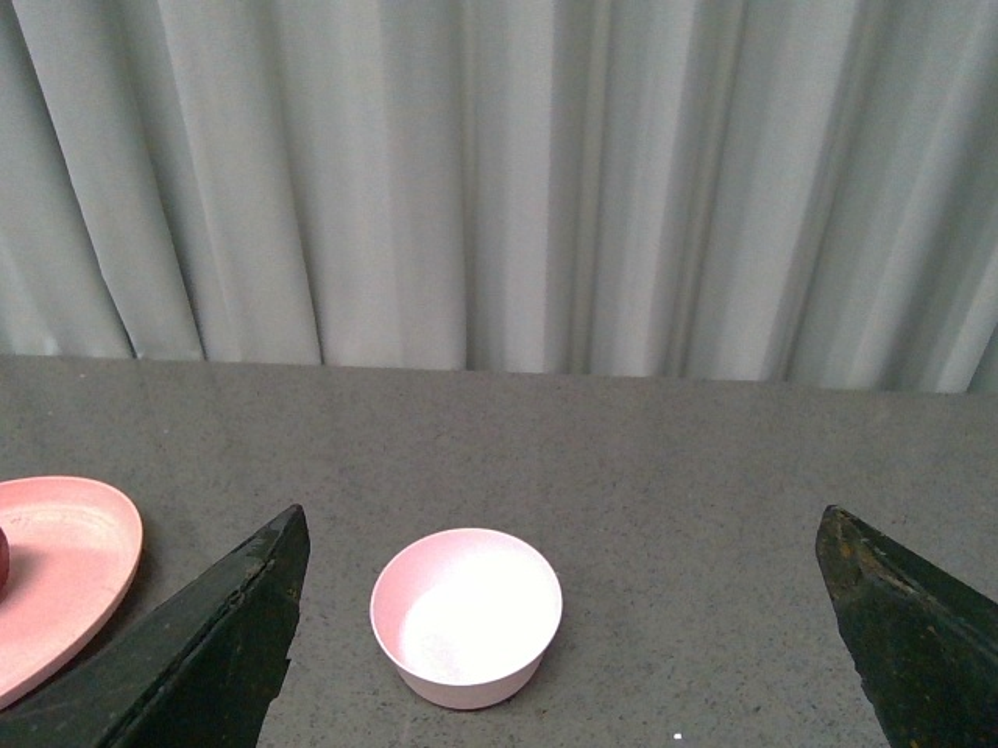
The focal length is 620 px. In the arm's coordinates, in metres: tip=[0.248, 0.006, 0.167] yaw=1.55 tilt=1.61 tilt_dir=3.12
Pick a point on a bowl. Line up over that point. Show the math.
Bowl: at (465, 616)
Going straight down, the gripper lands: below the image
Gap right in the image ≈ -0.039 m
Gap up in the image ≈ 0.229 m
Image right, in the arm's axes = (cos(yaw), sin(yaw)) = (cos(1.55), sin(1.55)) = (0.021, 1.000)
Image up, in the arm's axes = (-sin(yaw), cos(yaw)) = (-1.000, 0.021)
Move = gap right × image right + gap up × image up = -0.039 × (0.021, 1.000) + 0.229 × (-1.000, 0.021) = (-0.230, -0.034) m
New position = tip + move = (0.248, 0.006) + (-0.230, -0.034) = (0.018, -0.028) m
Distance to move = √((-0.230)² + (-0.034)²) = 0.232 m
Already lined up (within 0.02 m)? 0.232 ≥ 0.02, so no
